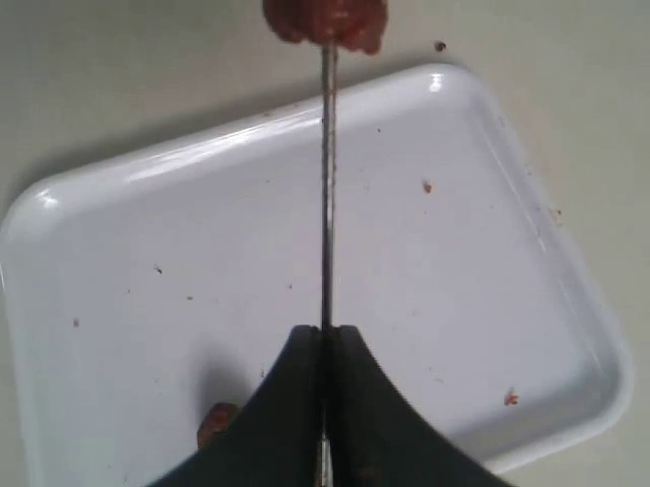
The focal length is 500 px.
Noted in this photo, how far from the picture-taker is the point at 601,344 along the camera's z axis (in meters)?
0.23

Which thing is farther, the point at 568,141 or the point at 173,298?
the point at 568,141

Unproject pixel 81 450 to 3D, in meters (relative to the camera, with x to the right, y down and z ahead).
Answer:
(-0.105, 0.099, 0.219)

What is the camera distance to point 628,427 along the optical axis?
21.7 centimetres

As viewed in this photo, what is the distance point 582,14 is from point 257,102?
0.634 ft

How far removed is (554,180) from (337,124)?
115mm

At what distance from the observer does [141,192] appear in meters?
0.26

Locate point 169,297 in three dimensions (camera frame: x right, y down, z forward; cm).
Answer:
(-7.4, 3.5, 24.1)

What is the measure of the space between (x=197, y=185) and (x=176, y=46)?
0.09 m

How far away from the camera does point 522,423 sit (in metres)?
0.22

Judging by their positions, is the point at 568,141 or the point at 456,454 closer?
the point at 456,454

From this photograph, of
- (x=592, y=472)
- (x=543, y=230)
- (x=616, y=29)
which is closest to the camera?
(x=592, y=472)

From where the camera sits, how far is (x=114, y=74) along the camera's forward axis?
287 millimetres

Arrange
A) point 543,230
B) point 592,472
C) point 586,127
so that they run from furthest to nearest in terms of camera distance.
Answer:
point 586,127 > point 543,230 > point 592,472

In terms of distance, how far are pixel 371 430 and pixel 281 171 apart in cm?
19.8

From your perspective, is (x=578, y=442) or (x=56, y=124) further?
(x=56, y=124)

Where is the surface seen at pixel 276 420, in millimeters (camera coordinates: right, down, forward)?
(-7, 30, 77)

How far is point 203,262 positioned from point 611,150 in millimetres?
216

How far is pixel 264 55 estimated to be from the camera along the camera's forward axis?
288 mm

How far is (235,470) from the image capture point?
6.3cm

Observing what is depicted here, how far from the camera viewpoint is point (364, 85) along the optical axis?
27.0cm

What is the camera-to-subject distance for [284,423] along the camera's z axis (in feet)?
0.25

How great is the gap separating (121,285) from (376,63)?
0.591 feet
